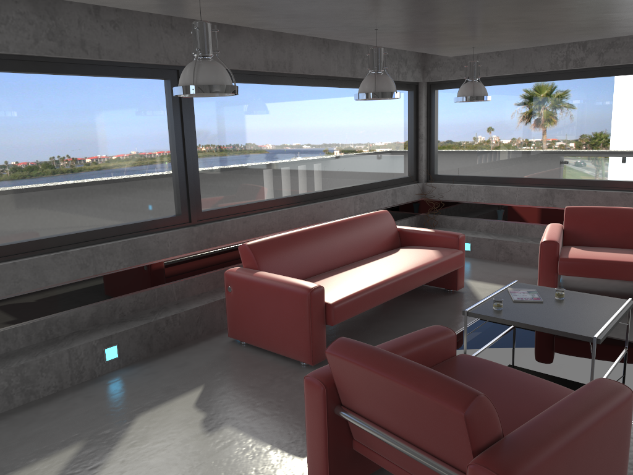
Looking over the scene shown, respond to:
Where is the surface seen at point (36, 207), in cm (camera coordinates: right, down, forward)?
(-219, -23, 429)

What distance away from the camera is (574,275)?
5.41m

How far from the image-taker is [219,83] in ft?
10.5

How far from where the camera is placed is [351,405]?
104 inches

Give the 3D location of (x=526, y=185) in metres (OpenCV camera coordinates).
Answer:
(2.87, -0.70, 7.48)

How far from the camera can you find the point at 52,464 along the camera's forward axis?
3.19 m

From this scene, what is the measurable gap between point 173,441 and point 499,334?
116 inches

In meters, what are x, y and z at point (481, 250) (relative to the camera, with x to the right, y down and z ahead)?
(2.27, 0.18, 7.54)

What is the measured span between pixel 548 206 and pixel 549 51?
1.97 meters

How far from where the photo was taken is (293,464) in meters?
3.10

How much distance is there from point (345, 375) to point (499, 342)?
8.59ft

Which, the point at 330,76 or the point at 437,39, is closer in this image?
the point at 437,39

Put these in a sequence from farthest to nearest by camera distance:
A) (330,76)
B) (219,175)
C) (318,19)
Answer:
1. (330,76)
2. (219,175)
3. (318,19)

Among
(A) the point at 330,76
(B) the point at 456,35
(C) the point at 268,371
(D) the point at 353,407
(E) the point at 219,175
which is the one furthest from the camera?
(A) the point at 330,76

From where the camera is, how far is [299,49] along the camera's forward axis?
6.09 meters

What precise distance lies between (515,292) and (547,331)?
0.81 metres

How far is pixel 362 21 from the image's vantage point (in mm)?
4183

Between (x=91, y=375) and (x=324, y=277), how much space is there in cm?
212

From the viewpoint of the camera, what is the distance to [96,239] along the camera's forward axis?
4632mm

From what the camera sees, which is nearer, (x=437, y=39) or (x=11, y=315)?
(x=11, y=315)

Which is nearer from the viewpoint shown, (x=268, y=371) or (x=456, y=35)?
(x=268, y=371)

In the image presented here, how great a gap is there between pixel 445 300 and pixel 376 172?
8.21ft

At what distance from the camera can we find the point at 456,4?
12.1 feet
